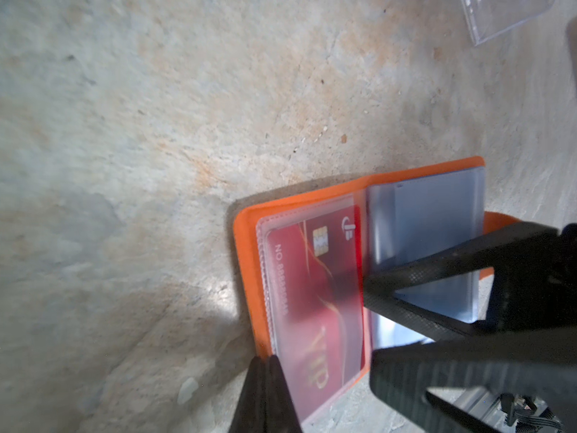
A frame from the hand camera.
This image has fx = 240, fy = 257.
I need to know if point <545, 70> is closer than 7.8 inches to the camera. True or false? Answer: false
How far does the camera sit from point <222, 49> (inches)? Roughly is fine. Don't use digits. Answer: three inches
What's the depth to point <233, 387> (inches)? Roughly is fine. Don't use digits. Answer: four inches
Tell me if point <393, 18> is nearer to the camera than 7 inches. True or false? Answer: true
